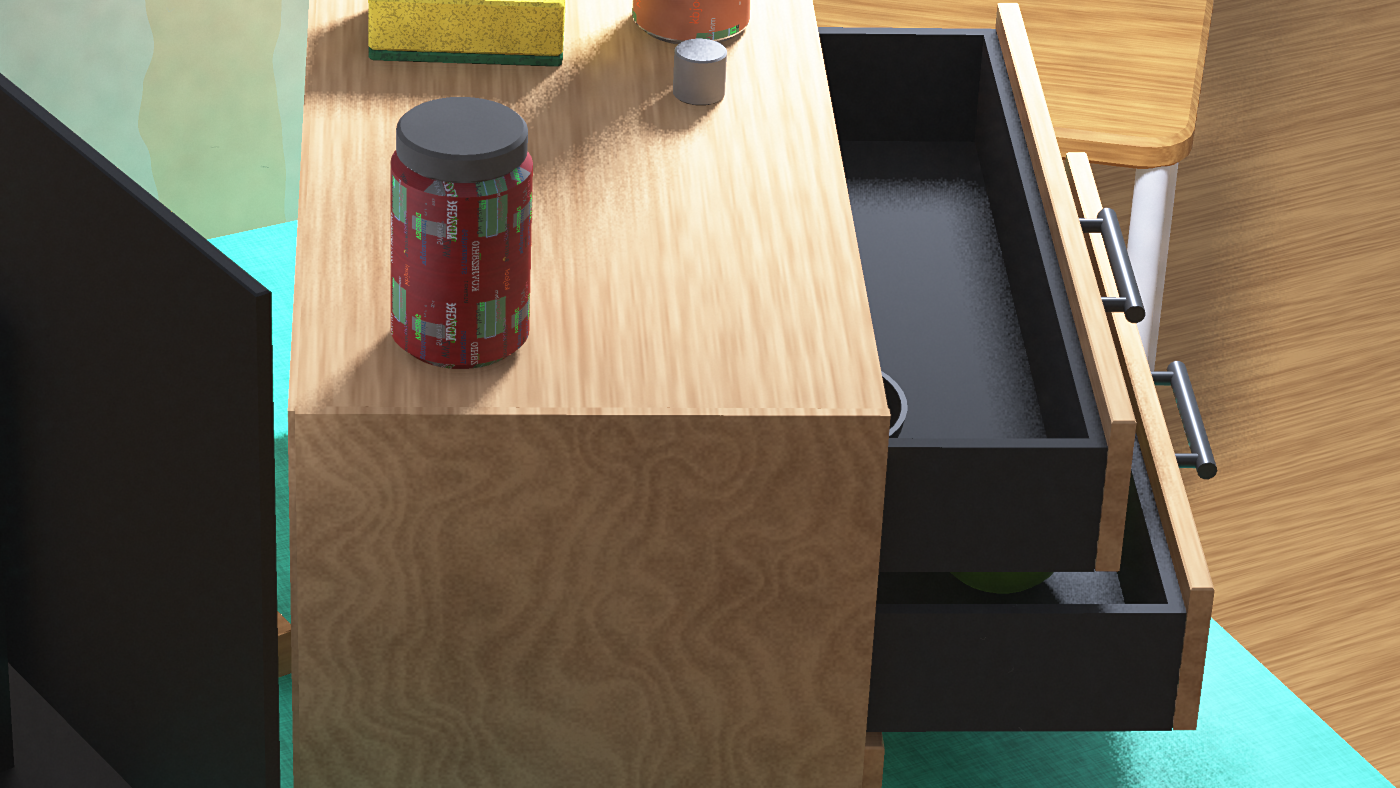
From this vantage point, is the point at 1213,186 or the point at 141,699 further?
the point at 1213,186

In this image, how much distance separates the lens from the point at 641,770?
201.7 cm

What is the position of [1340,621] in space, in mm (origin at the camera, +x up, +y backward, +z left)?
(-201, -3563, -566)

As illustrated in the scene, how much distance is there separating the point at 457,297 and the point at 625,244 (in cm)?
16.0

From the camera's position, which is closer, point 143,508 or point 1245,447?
point 143,508

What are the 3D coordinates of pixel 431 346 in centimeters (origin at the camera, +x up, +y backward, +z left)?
(2.3, -192.5, 12.8)

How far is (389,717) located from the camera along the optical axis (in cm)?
199.1

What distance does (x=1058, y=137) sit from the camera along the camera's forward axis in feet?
10.986

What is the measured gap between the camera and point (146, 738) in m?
1.978

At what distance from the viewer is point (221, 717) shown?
6.228ft

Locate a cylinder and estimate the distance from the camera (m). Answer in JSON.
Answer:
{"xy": [699, 72], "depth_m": 2.165}

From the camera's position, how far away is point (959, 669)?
6.596 feet

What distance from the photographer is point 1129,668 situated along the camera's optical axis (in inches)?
79.38

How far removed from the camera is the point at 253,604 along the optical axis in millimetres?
1833

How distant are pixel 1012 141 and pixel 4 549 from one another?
589 millimetres

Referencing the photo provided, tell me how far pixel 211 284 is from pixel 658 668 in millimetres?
341

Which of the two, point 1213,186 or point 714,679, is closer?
point 714,679

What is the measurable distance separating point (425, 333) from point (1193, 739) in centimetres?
53.9
